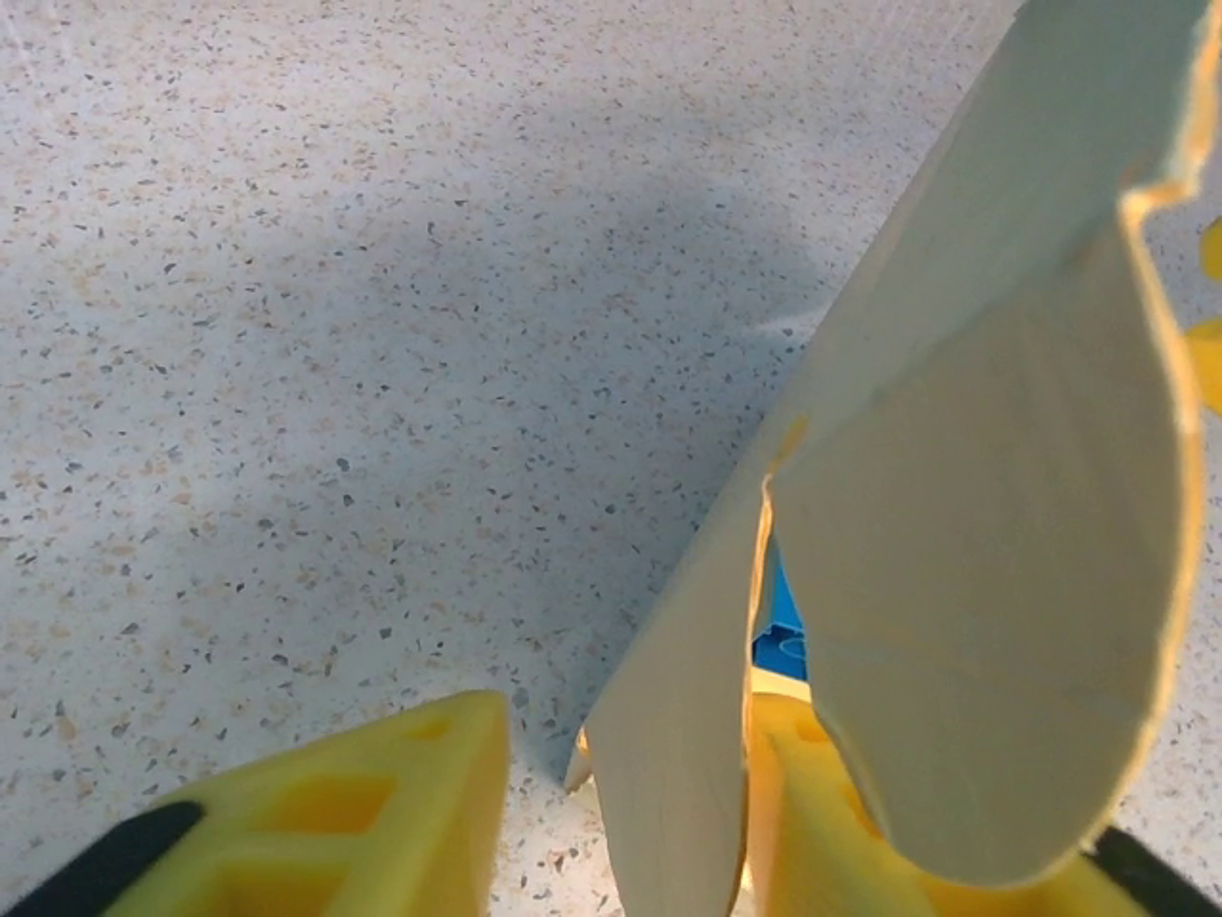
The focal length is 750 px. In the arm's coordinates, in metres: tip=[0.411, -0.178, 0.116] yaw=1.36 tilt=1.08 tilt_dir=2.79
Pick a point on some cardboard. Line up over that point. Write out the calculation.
Cardboard: pixel (974, 469)
Going straight down, the gripper lands at: (513, 834)
Offset right in the image ≈ 0.013 m
Offset up in the image ≈ 0.007 m
Image right, in the arm's axes = (cos(yaw), sin(yaw)) = (cos(1.36), sin(1.36)) = (0.209, 0.978)
Image up, in the arm's axes = (-sin(yaw), cos(yaw)) = (-0.978, 0.209)
Move = offset right · image right + offset up · image up = 0.013 · (0.209, 0.978) + 0.007 · (-0.978, 0.209) = (-0.004, 0.014) m
Target = tip + move = (0.411, -0.178) + (-0.004, 0.014) = (0.407, -0.164) m
Length of the move = √((-0.004)² + 0.014²) = 0.015 m
Lined up already (within 0.02 m)? 0.015 < 0.02, so yes
